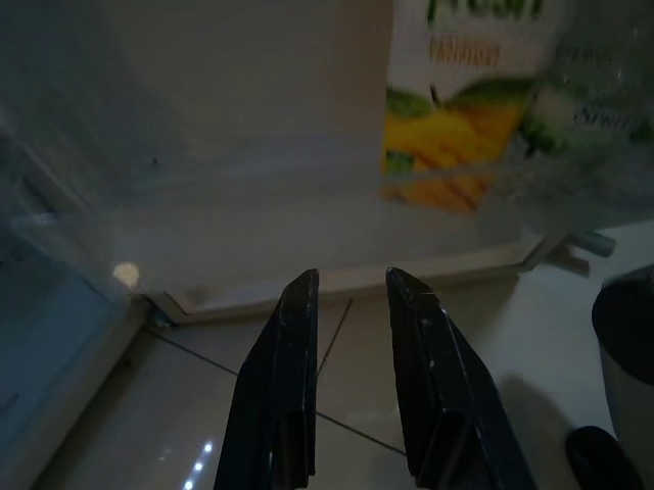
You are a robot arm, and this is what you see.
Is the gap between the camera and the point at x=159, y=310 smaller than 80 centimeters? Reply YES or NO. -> YES
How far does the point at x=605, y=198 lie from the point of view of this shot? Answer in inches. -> Measured from the camera, the point at x=605, y=198 is 11.5 inches away.
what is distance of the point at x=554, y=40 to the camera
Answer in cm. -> The point at x=554, y=40 sits 19.0 centimeters from the camera.
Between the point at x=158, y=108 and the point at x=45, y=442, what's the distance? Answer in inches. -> Taking depth into account, the point at x=158, y=108 and the point at x=45, y=442 are 17.7 inches apart.
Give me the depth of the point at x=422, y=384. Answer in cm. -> Seen from the camera, the point at x=422, y=384 lies at a depth of 7.4 centimeters.
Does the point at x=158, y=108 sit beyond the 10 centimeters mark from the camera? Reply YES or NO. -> YES
